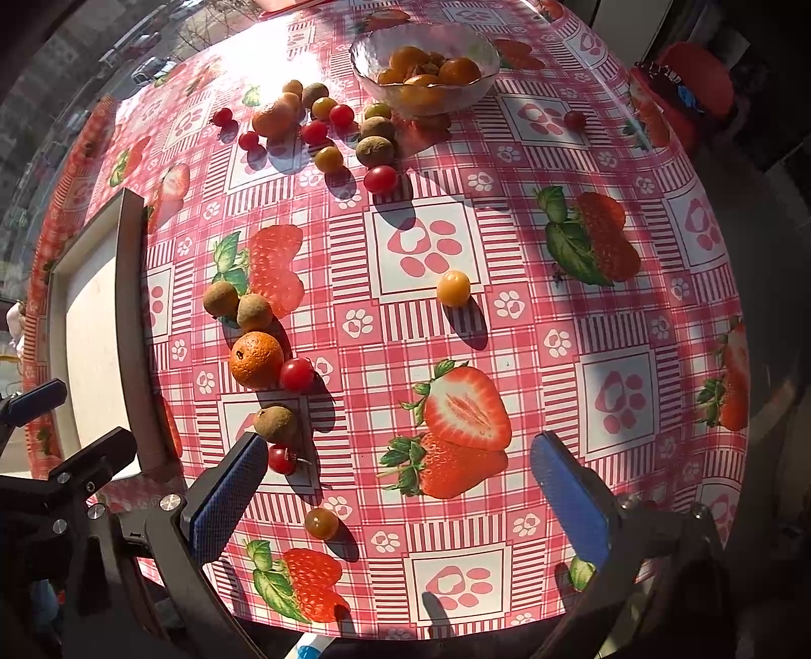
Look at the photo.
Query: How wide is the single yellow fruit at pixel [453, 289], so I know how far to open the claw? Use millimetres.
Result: 21 millimetres
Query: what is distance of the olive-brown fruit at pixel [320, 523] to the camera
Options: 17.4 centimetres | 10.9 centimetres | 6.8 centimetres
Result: 17.4 centimetres
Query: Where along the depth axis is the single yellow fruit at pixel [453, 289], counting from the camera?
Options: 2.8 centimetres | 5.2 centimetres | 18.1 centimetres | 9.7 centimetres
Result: 18.1 centimetres
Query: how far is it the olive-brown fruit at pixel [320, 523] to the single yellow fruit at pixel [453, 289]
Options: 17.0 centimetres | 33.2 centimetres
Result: 17.0 centimetres
